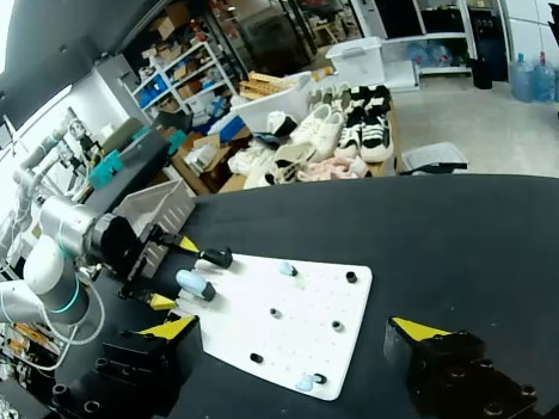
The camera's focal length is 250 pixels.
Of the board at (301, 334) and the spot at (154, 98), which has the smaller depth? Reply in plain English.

Of the board at (301, 334) and the spot at (154, 98), the camera is closer to the board at (301, 334).

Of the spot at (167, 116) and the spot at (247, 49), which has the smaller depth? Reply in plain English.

Of the spot at (167, 116) and the spot at (247, 49), the camera is closer to the spot at (247, 49).

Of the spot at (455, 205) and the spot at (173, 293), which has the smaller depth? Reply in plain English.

Of the spot at (455, 205) and the spot at (173, 293), the camera is closer to the spot at (455, 205).

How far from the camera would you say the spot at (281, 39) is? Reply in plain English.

The scene depth at the spot at (281, 39) is 3.6 metres.

